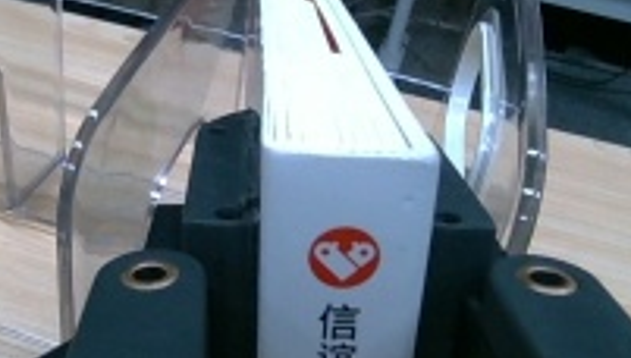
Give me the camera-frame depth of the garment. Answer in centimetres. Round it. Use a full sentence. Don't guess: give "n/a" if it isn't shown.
n/a

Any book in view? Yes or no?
Yes.

